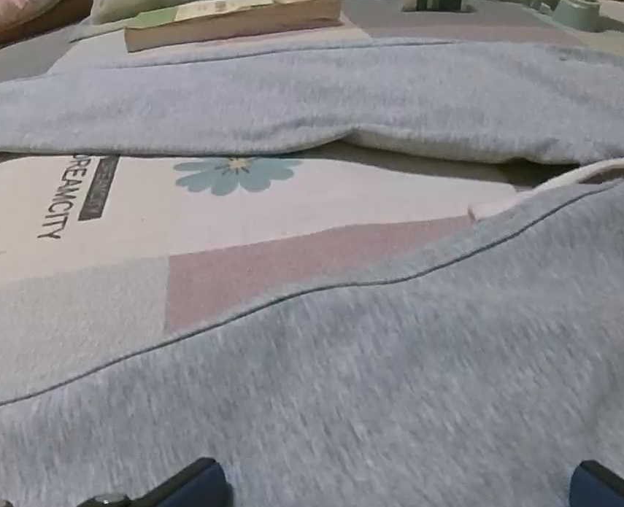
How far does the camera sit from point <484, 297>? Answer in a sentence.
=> Looking through the camera, point <484, 297> is about 7.6in away.
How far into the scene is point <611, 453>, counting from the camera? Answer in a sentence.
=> The z-distance from the camera to point <611, 453> is 5.4in.
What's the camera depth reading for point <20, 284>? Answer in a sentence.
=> The range from the camera to point <20, 284> is 9.3in.
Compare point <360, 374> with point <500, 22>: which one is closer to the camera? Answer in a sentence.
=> Checking point <360, 374> against point <500, 22>, the one with less depth is point <360, 374>.
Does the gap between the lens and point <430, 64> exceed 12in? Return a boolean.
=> True
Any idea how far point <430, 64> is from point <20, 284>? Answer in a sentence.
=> A string stretched from point <430, 64> to point <20, 284> would measure 13.2in.
